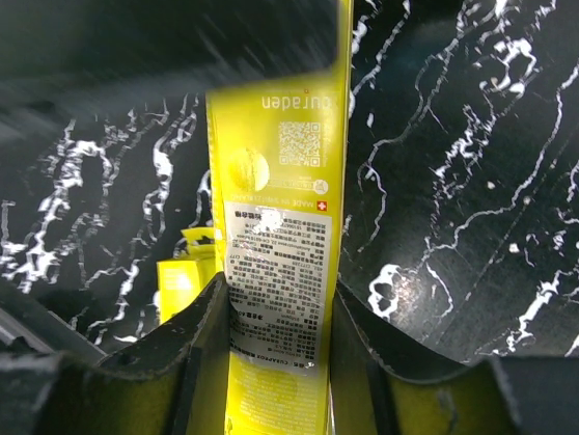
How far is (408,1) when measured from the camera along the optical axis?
0.324 m

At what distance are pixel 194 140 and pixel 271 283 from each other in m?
0.259

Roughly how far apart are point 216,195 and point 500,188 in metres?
0.252

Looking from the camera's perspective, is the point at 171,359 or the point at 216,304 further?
the point at 216,304

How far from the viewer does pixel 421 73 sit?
318 mm

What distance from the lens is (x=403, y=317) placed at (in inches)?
12.11

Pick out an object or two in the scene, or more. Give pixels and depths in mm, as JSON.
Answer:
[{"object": "yellow toothpaste carton", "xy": [275, 240], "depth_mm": 118}]

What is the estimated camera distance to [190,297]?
0.309 m

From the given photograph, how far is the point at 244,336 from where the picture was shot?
0.129 metres

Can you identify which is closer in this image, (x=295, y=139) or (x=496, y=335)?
(x=295, y=139)

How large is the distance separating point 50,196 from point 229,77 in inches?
15.21

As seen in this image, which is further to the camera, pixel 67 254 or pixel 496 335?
pixel 67 254

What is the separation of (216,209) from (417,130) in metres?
0.237

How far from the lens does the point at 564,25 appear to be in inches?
11.75

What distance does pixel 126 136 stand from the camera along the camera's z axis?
369mm

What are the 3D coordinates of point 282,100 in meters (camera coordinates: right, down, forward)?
(-0.002, -0.030, 0.107)

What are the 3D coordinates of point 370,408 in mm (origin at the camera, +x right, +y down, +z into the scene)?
(13, 30, 63)

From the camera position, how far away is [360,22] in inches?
13.01
